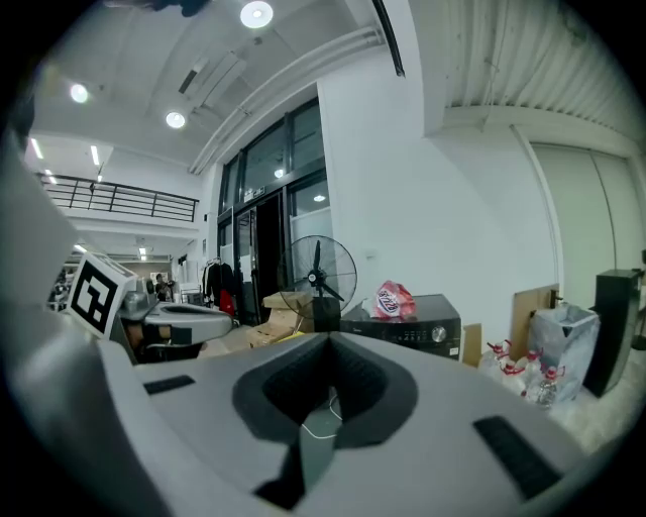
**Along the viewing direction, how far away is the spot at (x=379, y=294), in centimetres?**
77.7 centimetres

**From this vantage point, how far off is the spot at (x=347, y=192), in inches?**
64.1 inches

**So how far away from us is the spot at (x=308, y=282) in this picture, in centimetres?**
142.9 centimetres

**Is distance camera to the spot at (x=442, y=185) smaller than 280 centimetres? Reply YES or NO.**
YES

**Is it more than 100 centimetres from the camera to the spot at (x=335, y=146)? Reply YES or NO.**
YES

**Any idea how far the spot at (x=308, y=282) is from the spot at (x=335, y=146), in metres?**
1.711 metres

